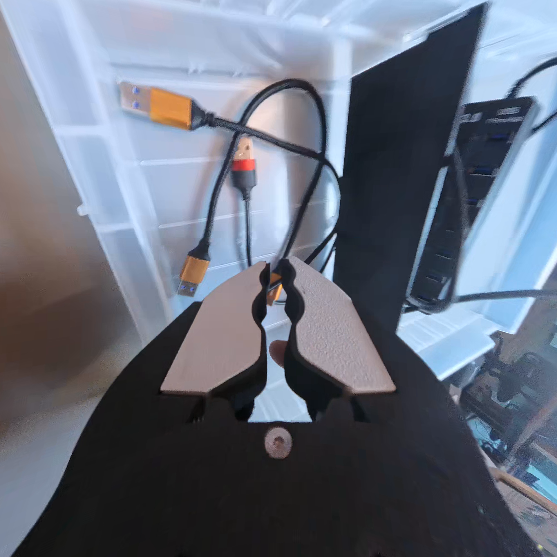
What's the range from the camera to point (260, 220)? 0.169m
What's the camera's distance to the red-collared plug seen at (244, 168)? 0.142m
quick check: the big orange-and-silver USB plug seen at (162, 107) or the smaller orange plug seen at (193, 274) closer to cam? the big orange-and-silver USB plug
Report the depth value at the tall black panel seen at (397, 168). 0.132m
